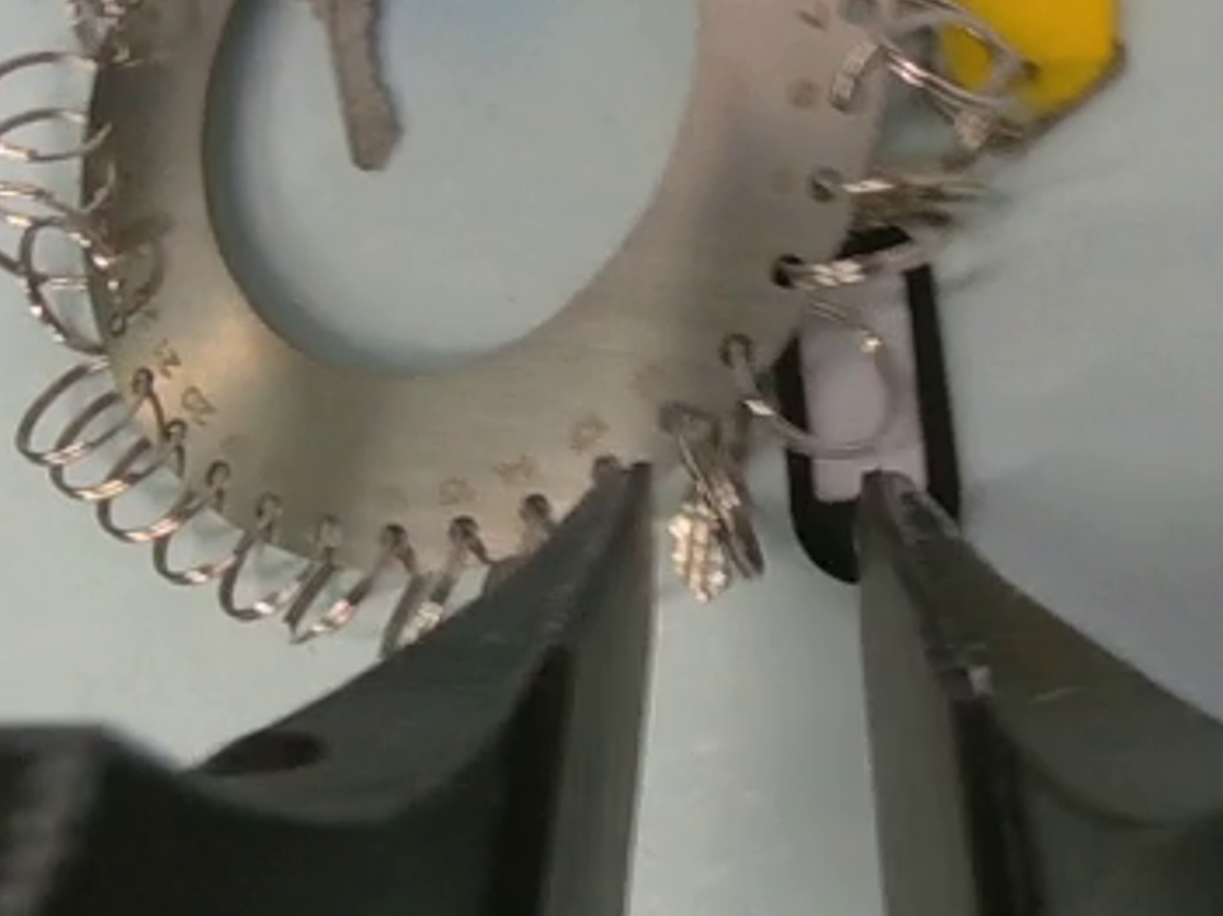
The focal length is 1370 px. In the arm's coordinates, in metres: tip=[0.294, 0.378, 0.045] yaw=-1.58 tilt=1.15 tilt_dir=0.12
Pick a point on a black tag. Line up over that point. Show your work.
Black tag: pixel (858, 412)
Going straight down, the gripper lands at: (815, 530)
Gap right in the picture: about 0.005 m
Gap up in the picture: about 0.015 m
Picture right, in the arm's axes = (cos(yaw), sin(yaw)) = (cos(-1.58), sin(-1.58)) = (-0.009, -1.000)
Picture up, in the arm's axes = (-sin(yaw), cos(yaw)) = (1.000, -0.009)
Move = gap right * picture right + gap up * picture up = 0.005 * (-0.009, -1.000) + 0.015 * (1.000, -0.009) = (0.015, -0.005) m
New position = tip + move = (0.294, 0.378) + (0.015, -0.005) = (0.309, 0.373) m
Distance to move = sqrt(0.015^2 + (-0.005)^2) = 0.016 m
Lined up before moving (within 0.02 m)? 0.016 < 0.02, so yes
